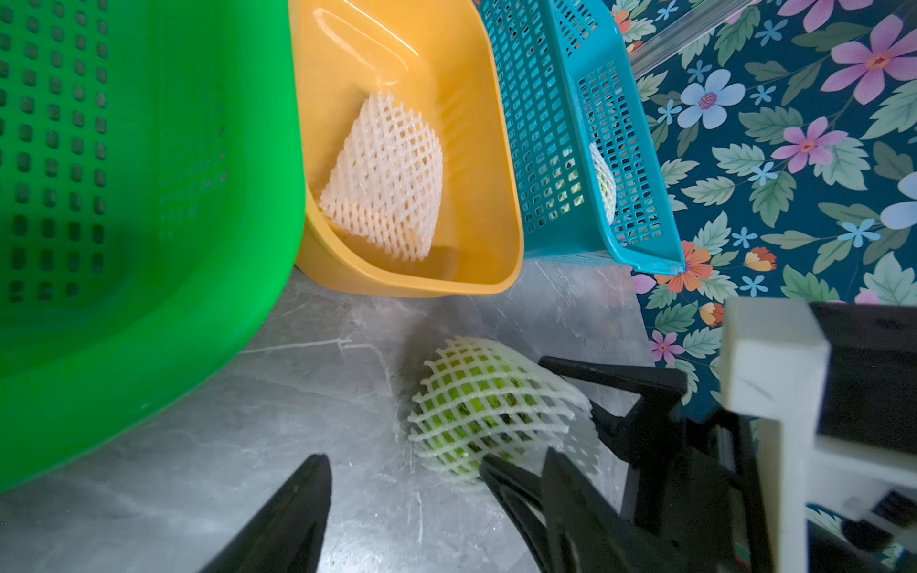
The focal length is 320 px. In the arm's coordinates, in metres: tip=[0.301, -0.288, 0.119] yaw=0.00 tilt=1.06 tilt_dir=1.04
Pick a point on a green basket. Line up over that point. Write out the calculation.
Green basket: at (154, 182)
Where the gripper would land: (309, 452)
Gap right in the picture ~ -0.091 m
Gap up in the picture ~ 0.109 m
Picture right, in the arm's axes = (cos(yaw), sin(yaw)) = (cos(0.00), sin(0.00)) = (1.000, 0.000)
Picture up, in the arm's axes = (-sin(yaw), cos(yaw)) = (0.000, 1.000)
Move = gap right * picture right + gap up * picture up = -0.091 * (1.000, 0.000) + 0.109 * (0.000, 1.000) = (-0.091, 0.109) m
New position = tip + move = (0.301, -0.288) + (-0.091, 0.109) = (0.210, -0.179) m
Distance to move = sqrt((-0.091)**2 + 0.109**2) = 0.142 m
Lined up already (within 0.02 m)? 0.142 >= 0.02, so no
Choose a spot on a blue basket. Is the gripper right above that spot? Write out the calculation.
Blue basket: at (568, 86)
Where the gripper would land: (309, 452)
Gap right in the picture ~ 0.124 m
Gap up in the picture ~ 0.247 m
Picture right, in the arm's axes = (cos(yaw), sin(yaw)) = (cos(0.00), sin(0.00)) = (1.000, 0.000)
Picture up, in the arm's axes = (-sin(yaw), cos(yaw)) = (0.000, 1.000)
Move = gap right * picture right + gap up * picture up = 0.124 * (1.000, 0.000) + 0.247 * (0.000, 1.000) = (0.124, 0.247) m
New position = tip + move = (0.301, -0.288) + (0.124, 0.247) = (0.425, -0.041) m
Distance to move = sqrt(0.124**2 + 0.247**2) = 0.276 m
Lined up (within 0.02 m)? 0.276 >= 0.02, so no
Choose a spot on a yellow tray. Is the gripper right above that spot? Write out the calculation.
Yellow tray: at (412, 48)
Where the gripper would land: (309, 452)
Gap right in the picture ~ 0.037 m
Gap up in the picture ~ 0.310 m
Picture right, in the arm's axes = (cos(yaw), sin(yaw)) = (cos(0.00), sin(0.00)) = (1.000, 0.000)
Picture up, in the arm's axes = (-sin(yaw), cos(yaw)) = (0.000, 1.000)
Move = gap right * picture right + gap up * picture up = 0.037 * (1.000, 0.000) + 0.310 * (0.000, 1.000) = (0.037, 0.310) m
New position = tip + move = (0.301, -0.288) + (0.037, 0.310) = (0.338, 0.022) m
Distance to move = sqrt(0.037**2 + 0.310**2) = 0.312 m
Lined up (within 0.02 m)? 0.312 >= 0.02, so no
